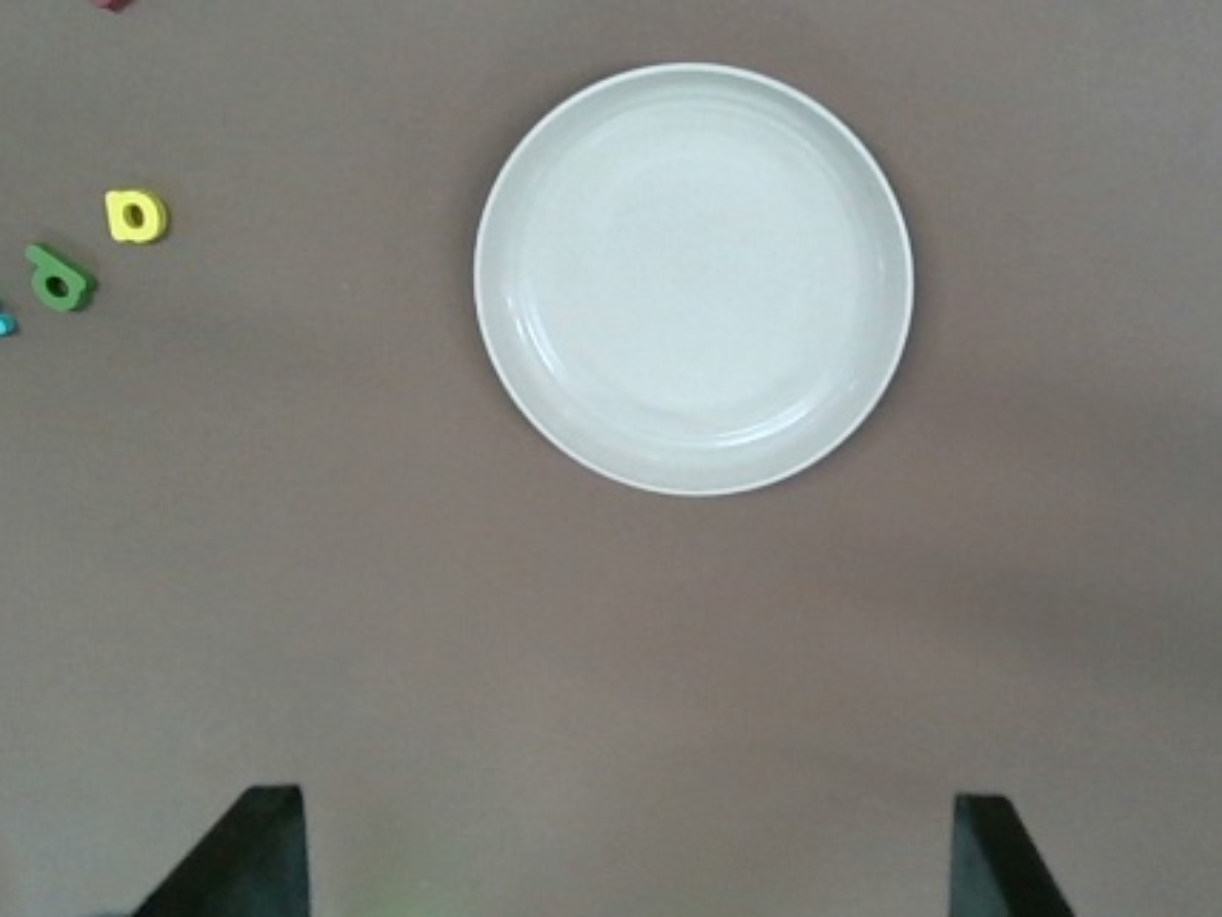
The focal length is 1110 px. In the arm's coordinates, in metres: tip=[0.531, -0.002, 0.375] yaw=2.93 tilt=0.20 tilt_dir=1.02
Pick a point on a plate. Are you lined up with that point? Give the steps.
Plate: at (695, 267)
Where the gripper would land: (734, 303)
Offset right in the picture ~ -0.019 m
Offset up in the picture ~ 0.016 m
Picture right, in the arm's axes = (cos(yaw), sin(yaw)) = (cos(2.93), sin(2.93)) = (-0.978, 0.210)
Picture up, in the arm's axes = (-sin(yaw), cos(yaw)) = (-0.210, -0.978)
Move = offset right * picture right + offset up * picture up = -0.019 * (-0.978, 0.210) + 0.016 * (-0.210, -0.978) = (0.015, -0.020) m
Target = tip + move = (0.531, -0.002) + (0.015, -0.020) = (0.546, -0.022) m
Length of the move = sqrt(0.015**2 + (-0.020)**2) = 0.025 m
Lined up (within 0.02 m)? 0.025 >= 0.02, so no
